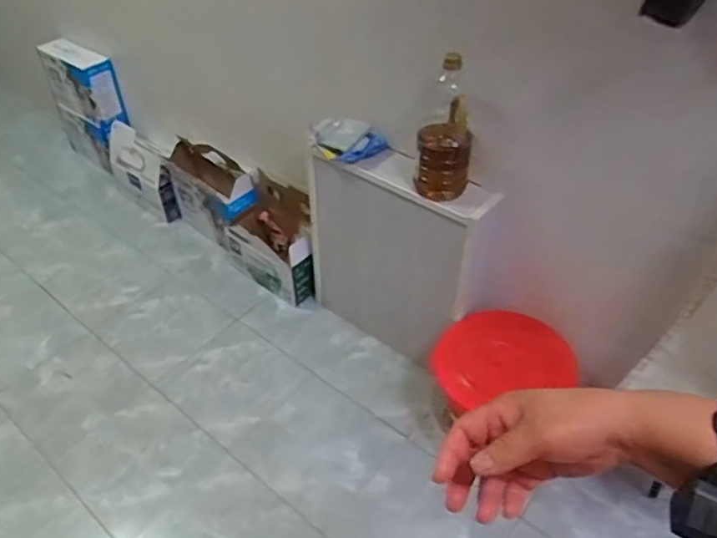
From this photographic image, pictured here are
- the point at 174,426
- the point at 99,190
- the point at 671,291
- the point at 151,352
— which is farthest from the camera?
the point at 99,190

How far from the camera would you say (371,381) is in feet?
5.186

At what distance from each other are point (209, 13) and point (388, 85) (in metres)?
0.721

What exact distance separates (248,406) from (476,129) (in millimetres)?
854

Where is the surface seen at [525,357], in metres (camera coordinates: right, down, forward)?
(0.347, 0.184, 1.317)

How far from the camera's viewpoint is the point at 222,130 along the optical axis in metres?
2.069

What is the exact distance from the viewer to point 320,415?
4.998ft

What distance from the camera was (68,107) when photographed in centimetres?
223.2

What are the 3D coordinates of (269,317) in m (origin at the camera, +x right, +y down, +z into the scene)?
(-0.263, 0.144, 1.814)

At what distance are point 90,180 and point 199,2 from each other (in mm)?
854

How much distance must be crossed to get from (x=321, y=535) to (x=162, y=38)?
59.23 inches

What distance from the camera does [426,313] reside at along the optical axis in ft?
4.747

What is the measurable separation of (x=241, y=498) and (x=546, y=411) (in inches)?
43.47

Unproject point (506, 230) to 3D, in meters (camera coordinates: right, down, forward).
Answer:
(0.285, -0.075, 1.218)

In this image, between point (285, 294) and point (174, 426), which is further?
point (285, 294)

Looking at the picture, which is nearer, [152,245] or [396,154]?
[396,154]

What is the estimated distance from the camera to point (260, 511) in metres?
1.349

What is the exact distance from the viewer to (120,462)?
1.459 m

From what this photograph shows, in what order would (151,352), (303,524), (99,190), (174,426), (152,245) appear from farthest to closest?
1. (99,190)
2. (152,245)
3. (151,352)
4. (174,426)
5. (303,524)

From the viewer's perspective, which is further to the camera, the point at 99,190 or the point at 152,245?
the point at 99,190

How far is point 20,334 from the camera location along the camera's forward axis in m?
1.763

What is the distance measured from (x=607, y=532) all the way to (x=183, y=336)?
1.137 metres

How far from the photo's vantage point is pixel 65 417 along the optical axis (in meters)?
1.545
